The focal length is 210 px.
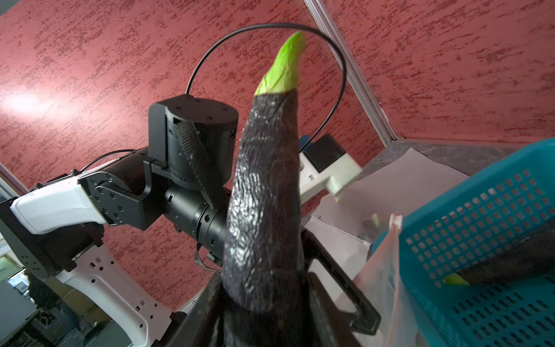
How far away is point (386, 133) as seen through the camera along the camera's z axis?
76.1 cm

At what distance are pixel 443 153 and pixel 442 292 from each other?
0.348m

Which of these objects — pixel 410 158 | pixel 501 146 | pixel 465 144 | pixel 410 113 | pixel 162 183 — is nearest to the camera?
pixel 162 183

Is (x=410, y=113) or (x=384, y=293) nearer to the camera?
(x=384, y=293)

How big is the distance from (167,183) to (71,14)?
694 mm

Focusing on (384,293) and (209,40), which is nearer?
(384,293)

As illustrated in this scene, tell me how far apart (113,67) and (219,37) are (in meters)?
0.316

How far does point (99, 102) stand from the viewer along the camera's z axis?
1.893ft

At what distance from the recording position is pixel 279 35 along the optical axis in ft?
2.127

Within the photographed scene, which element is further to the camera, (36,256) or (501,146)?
(501,146)

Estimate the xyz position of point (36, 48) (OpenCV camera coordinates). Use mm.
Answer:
(-659, -317, 521)

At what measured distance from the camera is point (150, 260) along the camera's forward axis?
0.687m

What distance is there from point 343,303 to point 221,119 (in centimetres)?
17.1

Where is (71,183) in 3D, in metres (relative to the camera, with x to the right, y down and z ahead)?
(-0.216, 0.009, 0.208)

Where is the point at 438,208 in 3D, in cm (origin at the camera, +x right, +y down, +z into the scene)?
(21.6, 4.3, 30.0)

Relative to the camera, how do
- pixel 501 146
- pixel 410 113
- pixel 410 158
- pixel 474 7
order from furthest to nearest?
pixel 410 113
pixel 410 158
pixel 501 146
pixel 474 7

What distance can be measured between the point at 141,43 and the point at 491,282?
862 mm

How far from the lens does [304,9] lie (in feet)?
2.136

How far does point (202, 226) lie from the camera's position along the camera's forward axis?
0.185 metres

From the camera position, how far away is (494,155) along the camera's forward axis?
44.4cm

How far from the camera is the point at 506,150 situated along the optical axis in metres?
0.438

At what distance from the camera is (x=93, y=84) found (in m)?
0.566

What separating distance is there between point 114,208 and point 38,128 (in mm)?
660
